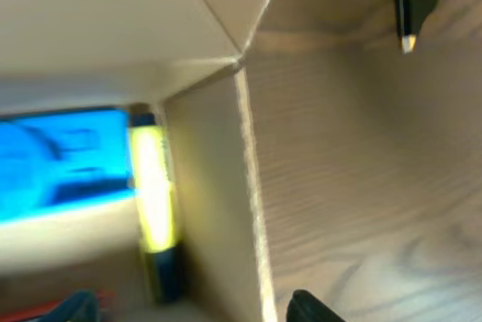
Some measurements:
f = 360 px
Q: Give the true size of the highlighter @ (154, 184) along its longest axis.
A: approx. 0.119m
Q: Does the highlighter @ (154, 184) stretch wider than 0.04m? Yes or no?
A: no
Q: Tell me the distance between the camera and the highlighter @ (154, 184).
A: approx. 0.214m
